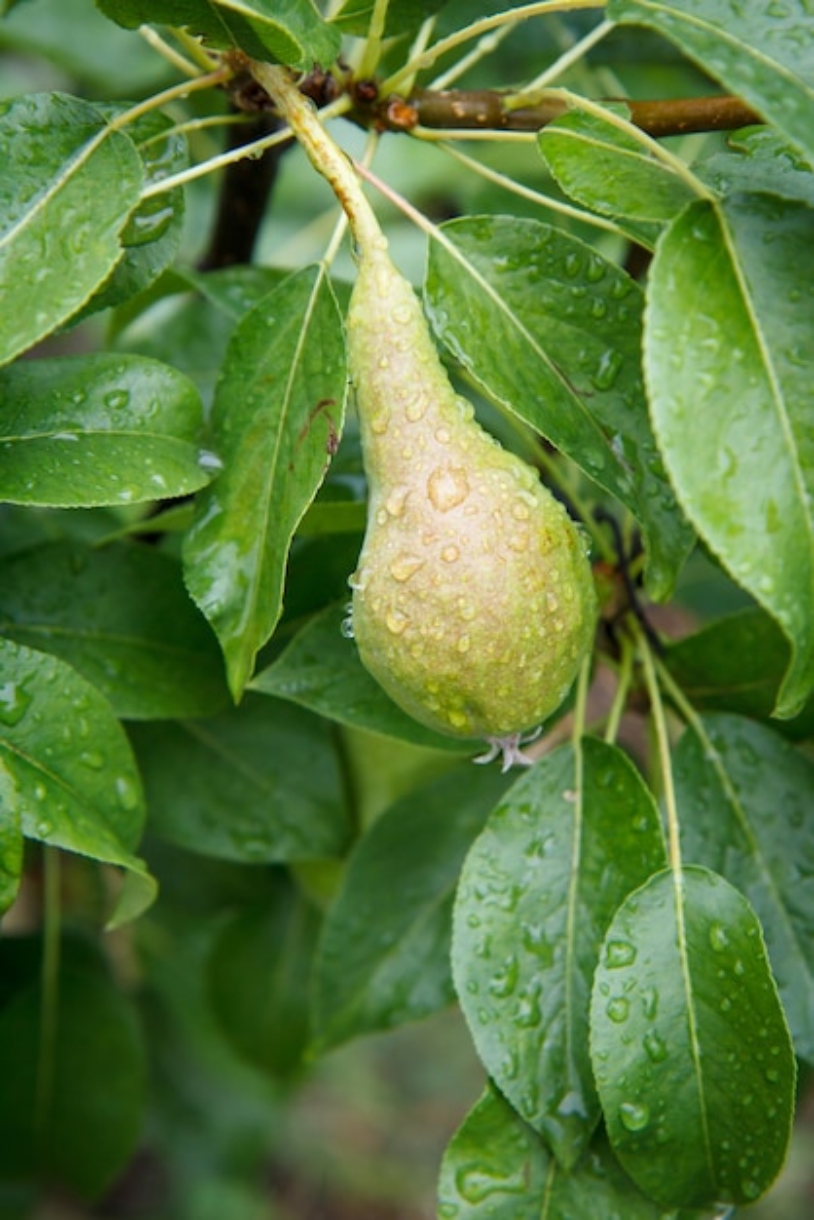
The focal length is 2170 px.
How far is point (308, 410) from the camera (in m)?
0.34
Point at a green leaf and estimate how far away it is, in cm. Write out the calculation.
Position in the image: (267, 458)
Endpoints: (232, 688), (310, 267)
Apparent size = sqrt((310 - 232)^2 + (688 - 267)^2) = 428 px
True size: about 6.8 cm
Depth = focal length * true size / apparent size = 2170 * 6.8 / 428 = 34.5 cm
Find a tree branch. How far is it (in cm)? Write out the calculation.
Position in the image: (550, 110)
Endpoints: (359, 110), (760, 117)
Apparent size = sqrt((760 - 359)^2 + (117 - 110)^2) = 401 px
True size: about 6.8 cm
Depth = focal length * true size / apparent size = 2170 * 6.8 / 401 = 36.8 cm
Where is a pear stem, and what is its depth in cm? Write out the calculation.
Position in the image: (324, 154)
Endpoints: (259, 63), (380, 248)
Apparent size = sqrt((380 - 259)^2 + (248 - 63)^2) = 221 px
True size: about 3.4 cm
Depth = focal length * true size / apparent size = 2170 * 3.4 / 221 = 33.4 cm
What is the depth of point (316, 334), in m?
0.35
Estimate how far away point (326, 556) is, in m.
0.40
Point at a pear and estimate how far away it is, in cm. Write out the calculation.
Position in the image: (456, 540)
Endpoints: (367, 244), (522, 759)
Apparent size = sqrt((522 - 367)^2 + (759 - 244)^2) = 538 px
True size: about 8.0 cm
Depth = focal length * true size / apparent size = 2170 * 8.0 / 538 = 32.3 cm
